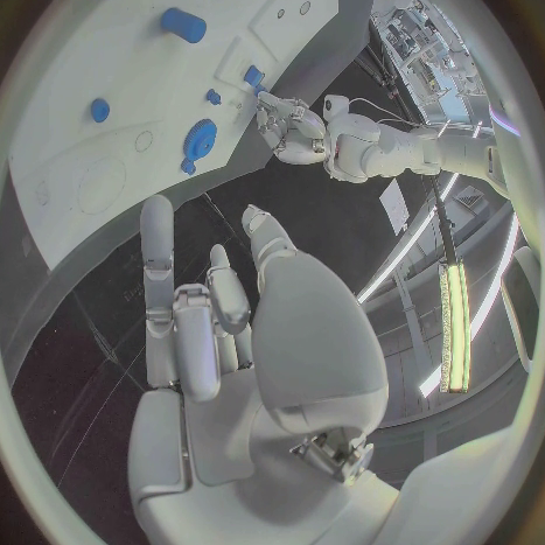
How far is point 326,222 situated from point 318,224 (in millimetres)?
58

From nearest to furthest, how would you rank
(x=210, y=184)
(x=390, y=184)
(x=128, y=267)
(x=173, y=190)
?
(x=173, y=190), (x=210, y=184), (x=128, y=267), (x=390, y=184)

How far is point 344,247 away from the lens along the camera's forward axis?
1054 millimetres

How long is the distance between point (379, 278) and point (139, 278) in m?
2.63

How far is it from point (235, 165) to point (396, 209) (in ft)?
3.90

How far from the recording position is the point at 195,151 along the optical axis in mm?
198

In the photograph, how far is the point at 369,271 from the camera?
44.09 inches

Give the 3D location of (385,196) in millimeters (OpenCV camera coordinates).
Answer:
(827, -441, 927)

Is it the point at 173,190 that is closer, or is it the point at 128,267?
the point at 173,190

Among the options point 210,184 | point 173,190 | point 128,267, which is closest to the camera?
point 173,190

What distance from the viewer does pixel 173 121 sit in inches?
5.42

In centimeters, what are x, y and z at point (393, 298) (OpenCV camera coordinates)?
(221.2, 36.6, 236.1)

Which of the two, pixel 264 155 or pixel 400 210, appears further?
pixel 400 210

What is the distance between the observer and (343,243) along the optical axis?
1042mm

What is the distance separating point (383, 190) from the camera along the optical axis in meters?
0.91

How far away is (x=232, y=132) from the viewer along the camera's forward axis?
276mm

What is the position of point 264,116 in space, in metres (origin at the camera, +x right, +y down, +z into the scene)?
(-0.013, -0.229, 0.233)

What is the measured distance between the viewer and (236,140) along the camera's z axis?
1.037 ft

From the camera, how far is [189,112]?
0.487ft

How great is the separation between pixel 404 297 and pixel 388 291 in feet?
1.28

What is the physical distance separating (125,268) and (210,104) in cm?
68.7

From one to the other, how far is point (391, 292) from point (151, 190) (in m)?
3.30

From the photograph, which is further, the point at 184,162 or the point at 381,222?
the point at 381,222
